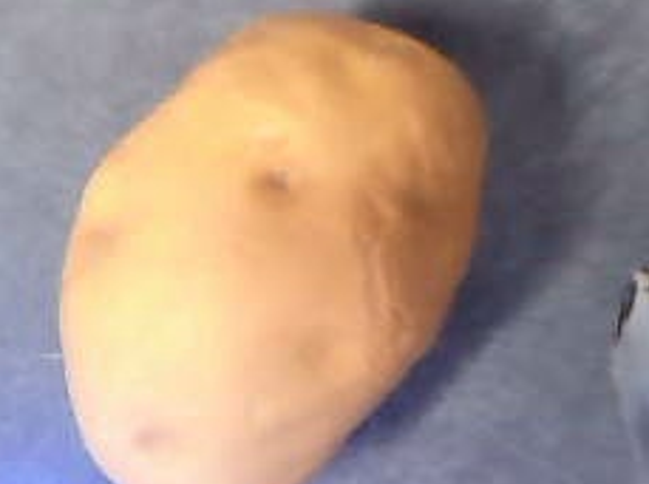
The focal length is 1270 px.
How wide should I open the fingers to get around the potato at (273, 261)? -> 2.4 inches
Can u tell how long the potato at (273, 261) is -> 3.5 inches
What's the camera depth reading for the potato at (273, 261)? -> 7.7 inches
